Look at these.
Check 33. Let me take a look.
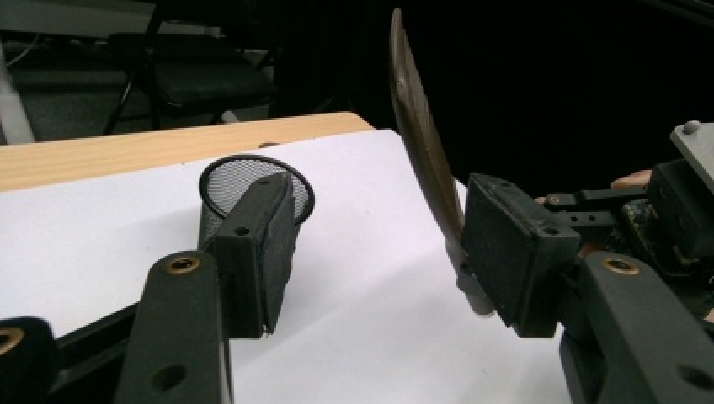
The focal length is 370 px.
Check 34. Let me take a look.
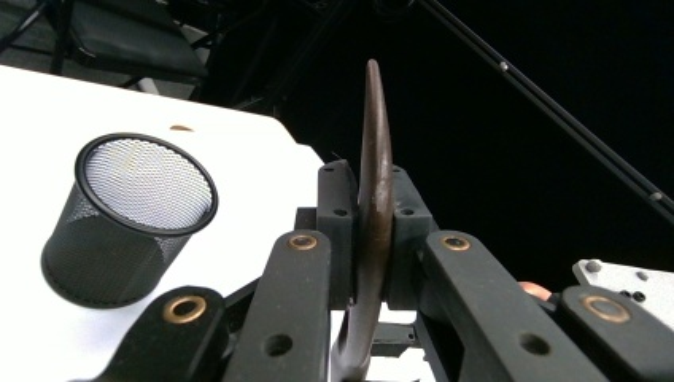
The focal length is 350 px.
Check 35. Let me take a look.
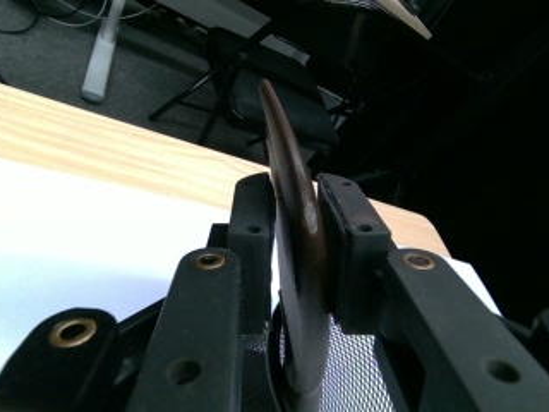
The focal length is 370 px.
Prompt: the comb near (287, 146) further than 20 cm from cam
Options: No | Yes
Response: No

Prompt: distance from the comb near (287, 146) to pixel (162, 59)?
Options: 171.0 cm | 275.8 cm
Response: 171.0 cm

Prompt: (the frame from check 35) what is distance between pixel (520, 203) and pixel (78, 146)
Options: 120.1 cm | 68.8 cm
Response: 120.1 cm

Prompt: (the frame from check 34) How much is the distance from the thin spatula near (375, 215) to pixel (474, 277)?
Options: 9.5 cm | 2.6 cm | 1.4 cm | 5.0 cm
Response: 2.6 cm

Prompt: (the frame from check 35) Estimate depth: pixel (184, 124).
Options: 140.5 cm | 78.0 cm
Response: 140.5 cm

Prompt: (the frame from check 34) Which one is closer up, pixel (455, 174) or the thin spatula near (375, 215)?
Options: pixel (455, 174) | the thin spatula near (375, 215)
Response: the thin spatula near (375, 215)

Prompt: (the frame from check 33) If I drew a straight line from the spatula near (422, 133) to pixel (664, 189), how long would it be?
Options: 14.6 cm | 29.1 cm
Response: 14.6 cm

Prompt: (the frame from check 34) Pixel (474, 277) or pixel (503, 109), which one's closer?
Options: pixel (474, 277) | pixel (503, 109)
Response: pixel (474, 277)

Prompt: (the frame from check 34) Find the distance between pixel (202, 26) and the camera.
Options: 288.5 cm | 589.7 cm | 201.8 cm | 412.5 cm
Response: 201.8 cm

